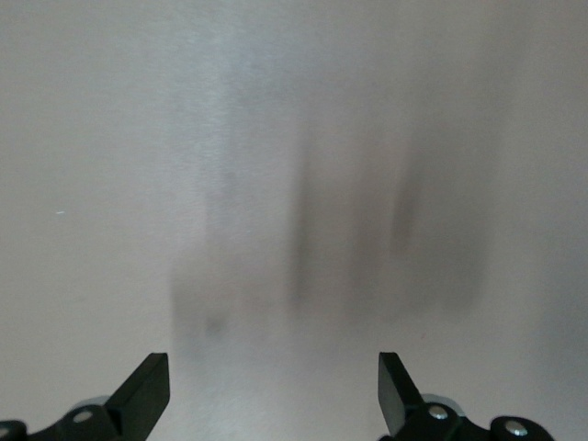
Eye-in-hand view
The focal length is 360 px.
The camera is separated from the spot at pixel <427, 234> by 179 mm.
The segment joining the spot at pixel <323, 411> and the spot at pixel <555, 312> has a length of 136 mm.
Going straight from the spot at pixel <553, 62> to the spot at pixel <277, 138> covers 131 mm.
